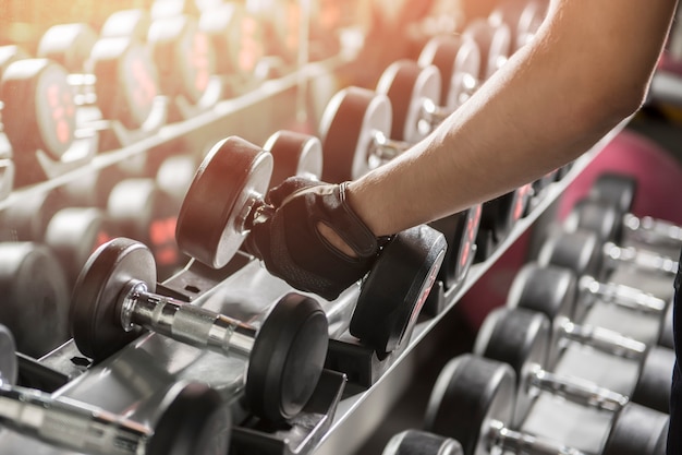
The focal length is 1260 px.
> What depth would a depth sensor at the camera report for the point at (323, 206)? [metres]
approx. 1.34 meters
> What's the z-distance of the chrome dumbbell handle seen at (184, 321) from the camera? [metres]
approx. 1.30 meters
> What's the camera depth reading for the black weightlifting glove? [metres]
approx. 1.35 meters
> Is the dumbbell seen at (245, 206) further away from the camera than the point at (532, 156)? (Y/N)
Y
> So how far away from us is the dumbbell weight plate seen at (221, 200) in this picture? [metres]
approx. 1.36 meters
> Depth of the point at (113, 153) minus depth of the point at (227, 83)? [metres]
approx. -0.29 meters
